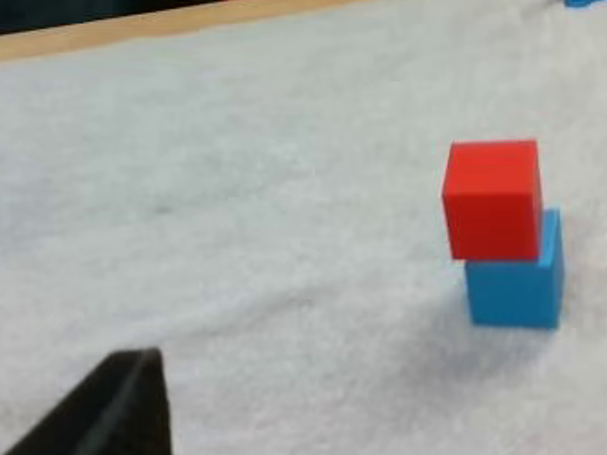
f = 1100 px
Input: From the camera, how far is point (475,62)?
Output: 67.7 centimetres from the camera.
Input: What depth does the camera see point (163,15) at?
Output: The camera is 80.0 centimetres from point (163,15).
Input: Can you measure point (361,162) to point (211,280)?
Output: Around 11.5 centimetres, point to point.
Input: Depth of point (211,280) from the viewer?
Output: That's 57.3 centimetres.
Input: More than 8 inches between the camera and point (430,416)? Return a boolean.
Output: True
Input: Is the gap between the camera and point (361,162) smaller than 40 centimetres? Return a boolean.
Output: False
